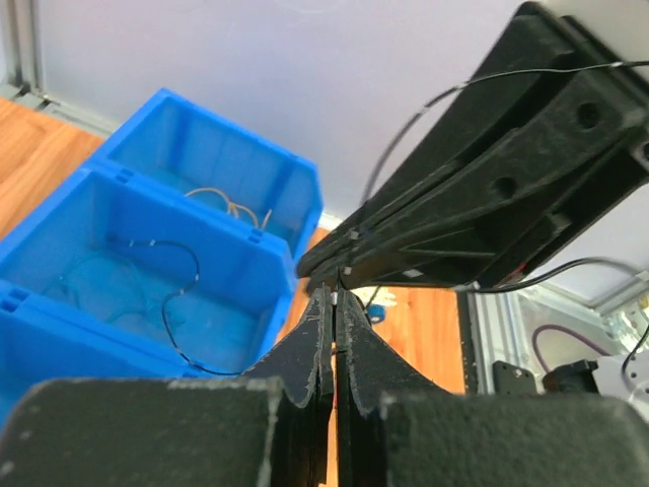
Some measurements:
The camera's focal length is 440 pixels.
**quick check: the spot at pixel (x=592, y=68) or the spot at pixel (x=432, y=323) closer to cam?
Options: the spot at pixel (x=432, y=323) | the spot at pixel (x=592, y=68)**
the spot at pixel (x=592, y=68)

**quick check: the spot at pixel (x=640, y=287) or the spot at pixel (x=556, y=99) closer to cam?
Options: the spot at pixel (x=556, y=99) | the spot at pixel (x=640, y=287)**
the spot at pixel (x=556, y=99)

**quick check: the spot at pixel (x=121, y=216) or the spot at pixel (x=482, y=145) closer to cam?
Options: the spot at pixel (x=121, y=216) | the spot at pixel (x=482, y=145)**
the spot at pixel (x=482, y=145)

**At what distance from the camera does the spot at pixel (x=438, y=75) appear?
Options: 22 inches | 14 inches | 35 inches | 55 inches**
22 inches

**Please give distance of the spot at pixel (x=640, y=287) from the spot at pixel (x=438, y=75).
Options: 12 inches | 22 inches**
22 inches

